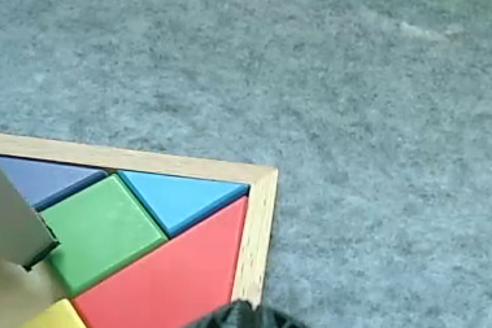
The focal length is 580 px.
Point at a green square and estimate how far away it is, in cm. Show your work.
Pixel: (101, 226)
Edge pixels: (49, 259), (140, 205)
Span in the image = √((140 - 49)² + (259 - 205)²) = 106 px
Physical span ≈ 3.4 cm
Depth = focal length × physical span / span in the image = 580 × 3.4 / 106 = 18.6 cm
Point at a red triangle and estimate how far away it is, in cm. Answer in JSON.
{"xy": [177, 284], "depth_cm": 18.6}
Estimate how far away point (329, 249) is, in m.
0.21
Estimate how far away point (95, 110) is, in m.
0.24
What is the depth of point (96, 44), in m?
0.26
